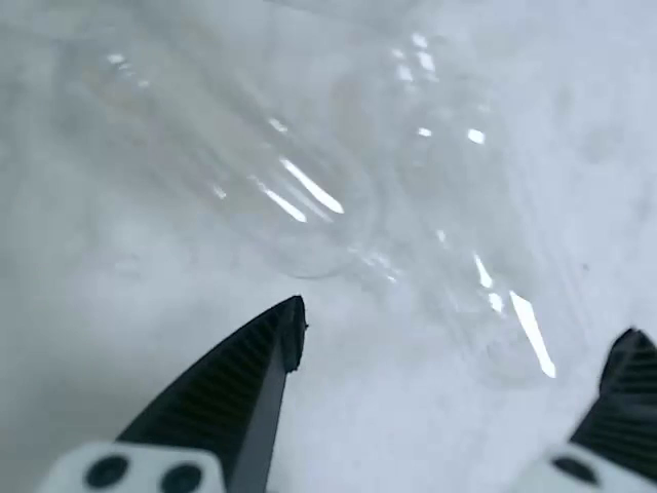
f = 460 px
Question: Less than 9.2 inches from the camera: is that where the spot at (46,324) is?
Answer: Yes

Question: What's the depth of the spot at (243,253) in this frame in inches? Reply in plain English.
Answer: It's roughly 6.8 inches from the lens.

Question: what is distance of the spot at (258,88) to the camera
(Unit: inches) Reply in plain English.
Answer: I'd say 6.2 inches.

Question: the depth at the spot at (23,257) in inches? Reply in plain English.
Answer: 6.8 inches.

